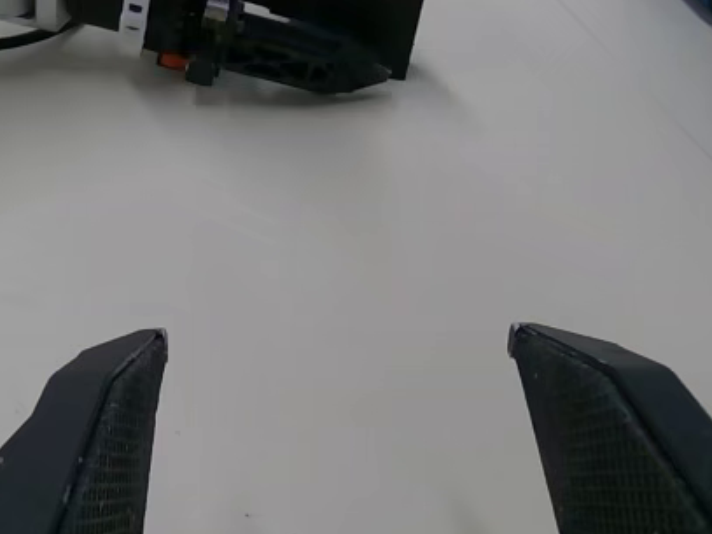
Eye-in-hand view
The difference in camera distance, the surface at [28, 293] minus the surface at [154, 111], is -0.063 m.
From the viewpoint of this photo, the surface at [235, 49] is 0.276 m away.
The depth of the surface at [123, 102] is 0.284 m.
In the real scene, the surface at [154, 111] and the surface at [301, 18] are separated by 0.073 m, point to point.
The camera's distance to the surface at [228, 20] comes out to 0.266 m.
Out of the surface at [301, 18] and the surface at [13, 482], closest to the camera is the surface at [13, 482].
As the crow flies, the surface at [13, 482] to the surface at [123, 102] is 0.250 m.
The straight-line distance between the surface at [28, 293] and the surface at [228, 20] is 0.129 m.
